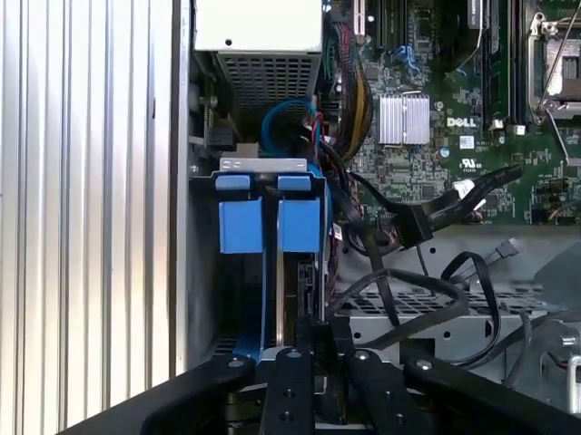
Which of these is closer to the viewer: the black connector located at x=413, y=221 or the disk located at x=302, y=227?

The black connector.

what is distance of the spot at pixel x=411, y=164 to the camera
(in cm)

Around 31.9cm.

Distance of the spot at pixel x=561, y=220 from the lens, in cm?

Around 32.0cm.

How far does the spot at pixel x=149, y=283 lie from the point of view of this shot, in cm?

Around 33.7cm.

Calculate the distance from the disk located at x=302, y=227 to the black connector located at x=413, y=221. (in cm)

Around 6.1cm.

How far is the spot at pixel x=511, y=39 from where the picture was taken, in cm?

Around 31.6cm.

what is the distance from camera to the spot at pixel x=118, y=178 minus the distance to the spot at pixel x=487, y=413
(in cm)

Around 25.2cm.

Please estimate how far the spot at pixel x=149, y=283 lies from the spot at pixel x=561, y=220. (in cm)

Around 38.3cm.

